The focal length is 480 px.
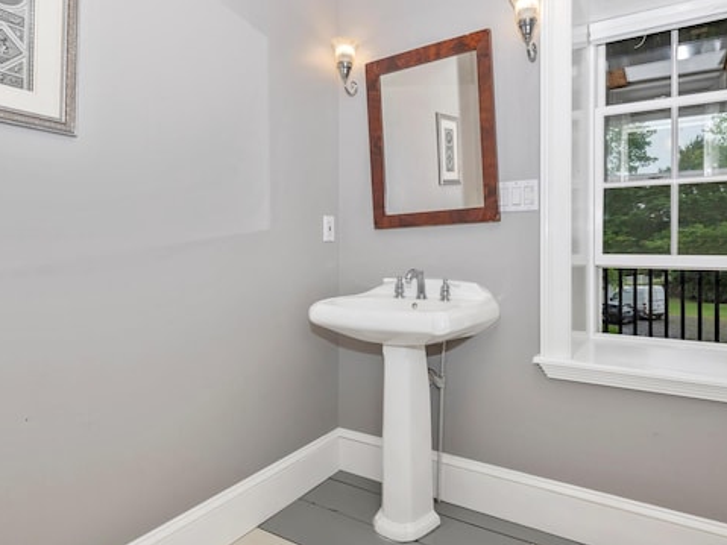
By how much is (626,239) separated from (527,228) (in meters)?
0.47

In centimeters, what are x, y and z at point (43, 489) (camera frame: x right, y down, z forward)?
(-83, 57, 133)

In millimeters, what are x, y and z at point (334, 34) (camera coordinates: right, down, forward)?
(-129, -1137, 2273)

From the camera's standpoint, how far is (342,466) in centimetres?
233

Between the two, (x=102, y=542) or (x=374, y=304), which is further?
(x=374, y=304)

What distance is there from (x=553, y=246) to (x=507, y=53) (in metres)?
0.77

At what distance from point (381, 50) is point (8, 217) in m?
1.57

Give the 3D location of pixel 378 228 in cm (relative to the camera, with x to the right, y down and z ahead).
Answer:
(8, -20, 218)

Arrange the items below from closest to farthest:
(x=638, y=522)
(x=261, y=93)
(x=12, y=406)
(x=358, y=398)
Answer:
(x=12, y=406) < (x=638, y=522) < (x=261, y=93) < (x=358, y=398)

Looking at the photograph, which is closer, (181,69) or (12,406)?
(12,406)

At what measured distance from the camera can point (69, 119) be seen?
1.34 metres

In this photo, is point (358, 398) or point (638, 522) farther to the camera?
point (358, 398)

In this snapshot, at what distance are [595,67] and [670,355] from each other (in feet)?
3.97

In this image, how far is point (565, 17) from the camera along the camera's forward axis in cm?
164

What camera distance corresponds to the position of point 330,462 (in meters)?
2.28

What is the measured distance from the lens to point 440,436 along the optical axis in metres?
2.00

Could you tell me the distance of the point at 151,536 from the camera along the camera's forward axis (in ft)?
5.12

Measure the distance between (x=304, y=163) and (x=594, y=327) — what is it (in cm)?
146

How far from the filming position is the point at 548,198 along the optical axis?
171 centimetres

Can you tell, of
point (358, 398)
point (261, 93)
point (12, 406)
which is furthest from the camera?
point (358, 398)

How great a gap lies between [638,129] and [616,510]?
1485mm

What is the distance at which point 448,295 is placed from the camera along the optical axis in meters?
1.91

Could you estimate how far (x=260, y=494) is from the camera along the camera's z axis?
192 centimetres
